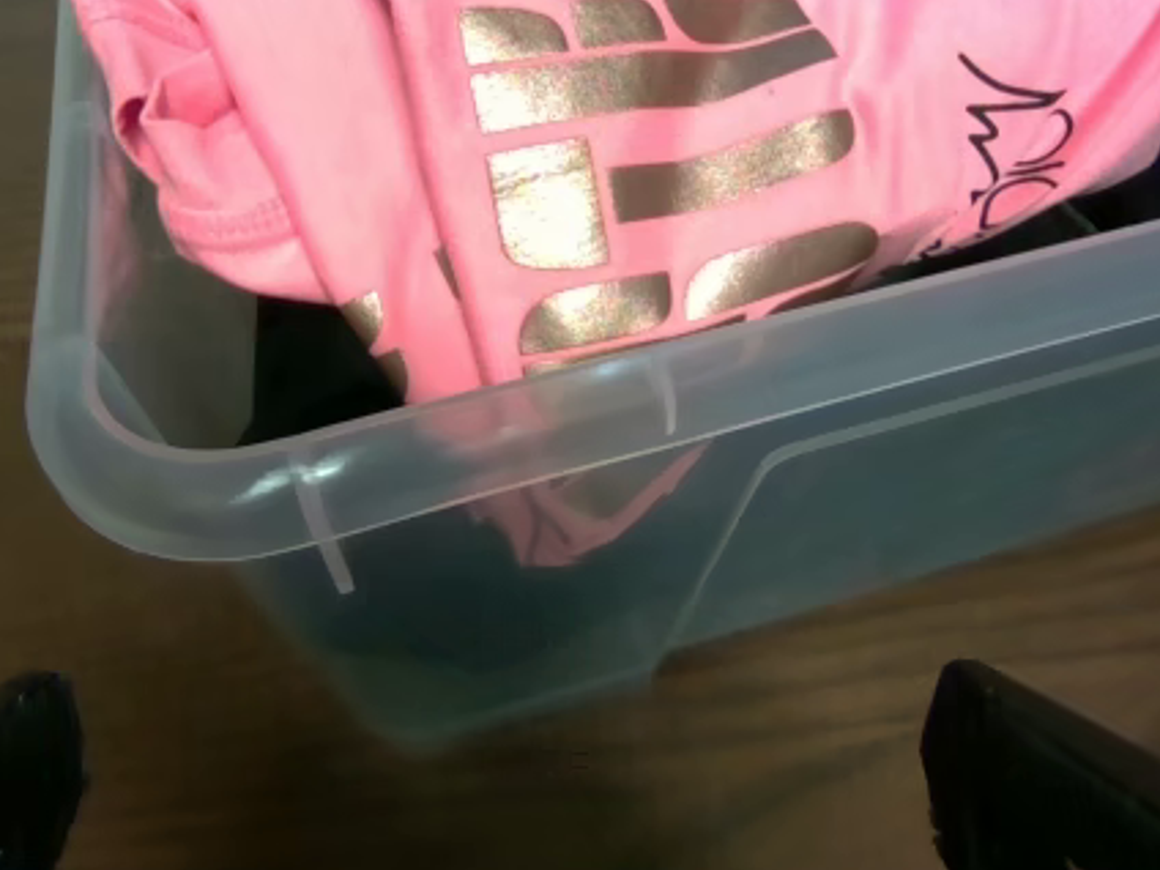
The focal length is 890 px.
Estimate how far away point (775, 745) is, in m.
0.204
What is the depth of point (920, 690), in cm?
21.0
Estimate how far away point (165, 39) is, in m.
0.150
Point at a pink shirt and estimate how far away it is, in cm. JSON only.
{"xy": [696, 124], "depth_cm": 13.9}
